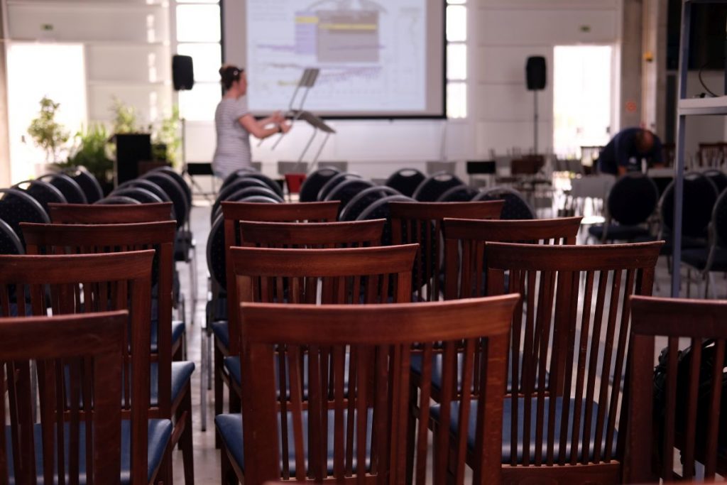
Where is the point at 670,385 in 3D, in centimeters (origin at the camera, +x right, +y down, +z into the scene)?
(48, 22, 141)

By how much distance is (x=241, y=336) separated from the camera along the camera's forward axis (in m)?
1.46

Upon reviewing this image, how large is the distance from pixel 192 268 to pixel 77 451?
5.08 meters

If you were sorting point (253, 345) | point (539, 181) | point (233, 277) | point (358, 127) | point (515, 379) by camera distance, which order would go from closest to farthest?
point (253, 345) → point (515, 379) → point (233, 277) → point (539, 181) → point (358, 127)

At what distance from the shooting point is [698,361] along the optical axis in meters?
1.40

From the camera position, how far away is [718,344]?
1.37 meters

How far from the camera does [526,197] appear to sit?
43.7 feet

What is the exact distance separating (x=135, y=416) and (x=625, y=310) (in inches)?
39.9

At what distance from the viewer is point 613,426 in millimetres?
2068

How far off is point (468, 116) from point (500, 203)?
12.9 metres

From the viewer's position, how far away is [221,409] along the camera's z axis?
12.1 ft

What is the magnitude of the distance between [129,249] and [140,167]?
7.11 m

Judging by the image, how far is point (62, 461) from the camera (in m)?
1.56

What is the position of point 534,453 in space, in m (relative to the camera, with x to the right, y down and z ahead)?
(0.39, 0.48, 2.06)

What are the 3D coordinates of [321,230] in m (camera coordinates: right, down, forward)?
(-0.12, -0.03, 2.48)

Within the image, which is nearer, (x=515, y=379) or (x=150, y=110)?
(x=515, y=379)

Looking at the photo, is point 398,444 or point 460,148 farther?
point 460,148

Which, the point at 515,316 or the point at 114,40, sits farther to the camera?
the point at 114,40

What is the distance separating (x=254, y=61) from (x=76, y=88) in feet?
13.7

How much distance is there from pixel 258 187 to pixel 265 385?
3216 mm

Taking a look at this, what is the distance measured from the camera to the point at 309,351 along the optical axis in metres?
1.44

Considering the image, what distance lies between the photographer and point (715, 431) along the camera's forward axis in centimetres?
143

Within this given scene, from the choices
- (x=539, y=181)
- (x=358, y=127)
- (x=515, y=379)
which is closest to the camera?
(x=515, y=379)
